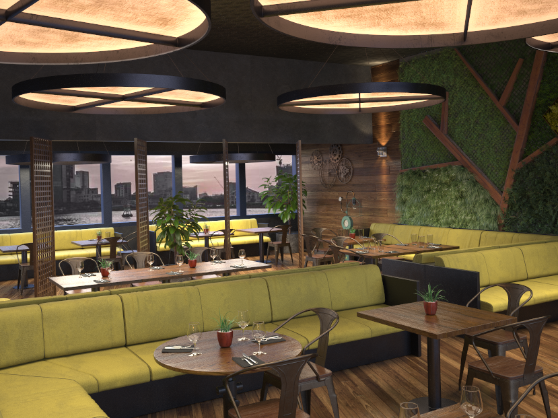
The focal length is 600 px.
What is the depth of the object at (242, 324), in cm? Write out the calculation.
Endpoints: (243, 310), (243, 340)
True span ≈ 21.5 cm
Apparent span = 340 - 310 = 30 px
Depth = focal length × true span / apparent span = 600 × 21.5 / 30 = 430.0 cm
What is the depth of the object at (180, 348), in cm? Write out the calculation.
Endpoints: (161, 349), (194, 349)
True span ≈ 22.4 cm
Apparent span = 194 - 161 = 33 px
Depth = focal length × true span / apparent span = 600 × 22.4 / 33 = 407.3 cm
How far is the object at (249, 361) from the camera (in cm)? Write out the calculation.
Endpoints: (232, 359), (264, 363)
True span ≈ 20.3 cm
Apparent span = √((264 - 232)² + (363 - 359)²) = 32 px
Depth = focal length × true span / apparent span = 600 × 20.3 / 32 = 380.6 cm
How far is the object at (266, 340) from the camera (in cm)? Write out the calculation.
Endpoints: (254, 343), (283, 337)
True span ≈ 21.3 cm
Apparent span = √((283 - 254)² + (343 - 337)²) = 30 px
Depth = focal length × true span / apparent span = 600 × 21.3 / 30 = 426.0 cm
